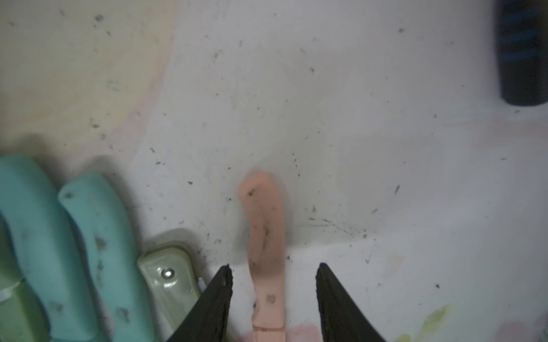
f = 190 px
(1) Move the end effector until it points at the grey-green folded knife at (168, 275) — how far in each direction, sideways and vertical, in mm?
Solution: left 49 mm; up 6 mm
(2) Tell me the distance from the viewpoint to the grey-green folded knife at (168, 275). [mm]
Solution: around 90 mm
